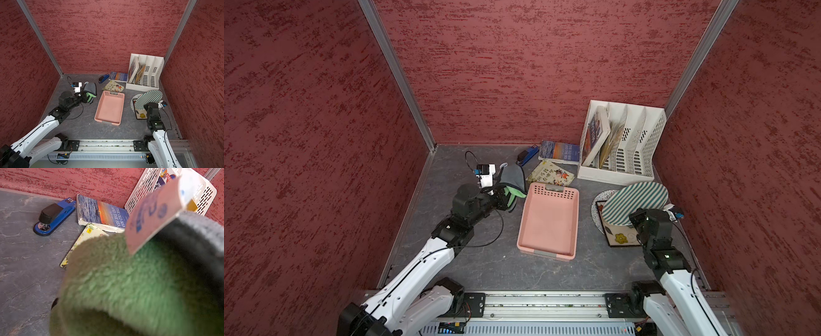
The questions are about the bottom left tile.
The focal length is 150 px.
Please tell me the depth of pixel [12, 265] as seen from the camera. around 36.5 centimeters
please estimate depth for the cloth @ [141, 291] around 5.5 centimeters
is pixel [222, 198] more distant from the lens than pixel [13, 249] yep
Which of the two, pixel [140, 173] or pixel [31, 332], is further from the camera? pixel [140, 173]
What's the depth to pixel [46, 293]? around 35.7 centimeters
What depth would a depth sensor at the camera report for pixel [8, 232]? around 40.2 centimeters
